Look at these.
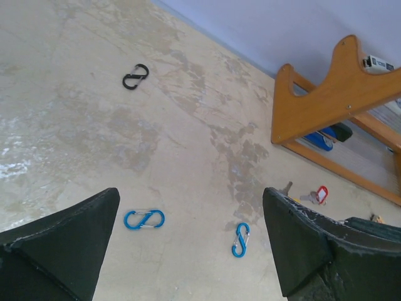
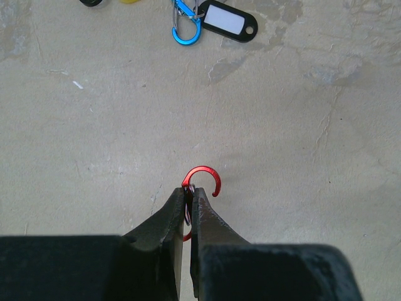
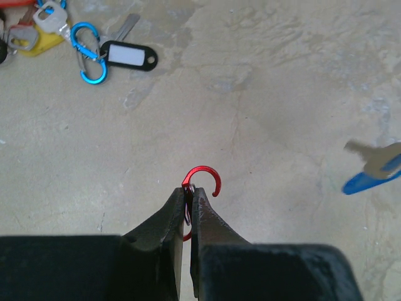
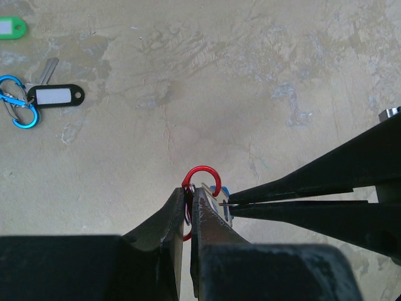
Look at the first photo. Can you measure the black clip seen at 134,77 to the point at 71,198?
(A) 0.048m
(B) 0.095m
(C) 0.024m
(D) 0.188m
(D)

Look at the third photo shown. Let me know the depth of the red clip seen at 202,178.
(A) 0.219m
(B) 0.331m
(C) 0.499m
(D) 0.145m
(A)

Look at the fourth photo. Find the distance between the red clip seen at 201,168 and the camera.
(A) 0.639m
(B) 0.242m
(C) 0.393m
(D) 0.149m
(D)

